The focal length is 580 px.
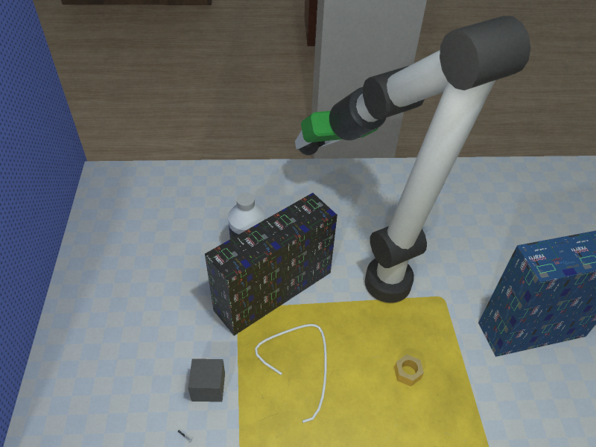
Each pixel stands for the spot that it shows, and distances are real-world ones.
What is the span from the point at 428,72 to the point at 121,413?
25.30 inches

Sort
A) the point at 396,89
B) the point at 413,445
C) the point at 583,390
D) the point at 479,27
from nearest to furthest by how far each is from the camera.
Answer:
the point at 479,27 → the point at 396,89 → the point at 413,445 → the point at 583,390

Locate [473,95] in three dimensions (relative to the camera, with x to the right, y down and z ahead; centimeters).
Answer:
(19.1, -13.9, 62.8)

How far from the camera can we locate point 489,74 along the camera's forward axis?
0.588 m

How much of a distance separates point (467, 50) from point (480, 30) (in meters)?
0.023

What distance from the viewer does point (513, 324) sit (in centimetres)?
85.7

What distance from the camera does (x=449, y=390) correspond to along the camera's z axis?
2.921ft

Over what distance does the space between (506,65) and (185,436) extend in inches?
25.40

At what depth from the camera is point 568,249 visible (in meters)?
0.808

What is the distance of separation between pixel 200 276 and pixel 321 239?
237mm

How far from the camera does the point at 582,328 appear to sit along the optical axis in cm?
93.0

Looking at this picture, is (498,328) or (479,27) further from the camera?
(498,328)

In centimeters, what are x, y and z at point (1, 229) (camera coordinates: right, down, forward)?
(-42.3, 0.8, 82.1)

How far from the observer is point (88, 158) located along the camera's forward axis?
2.456m

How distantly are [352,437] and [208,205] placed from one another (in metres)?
0.519

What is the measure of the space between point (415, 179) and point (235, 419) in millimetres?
436

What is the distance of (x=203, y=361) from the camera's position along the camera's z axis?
860mm

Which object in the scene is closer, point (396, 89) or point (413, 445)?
point (396, 89)

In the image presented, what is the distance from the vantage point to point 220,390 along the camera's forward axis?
0.839 metres

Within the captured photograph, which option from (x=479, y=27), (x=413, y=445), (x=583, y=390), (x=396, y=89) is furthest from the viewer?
(x=583, y=390)

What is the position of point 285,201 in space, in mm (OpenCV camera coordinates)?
(-24, -43, 1141)

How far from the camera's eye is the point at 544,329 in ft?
2.935
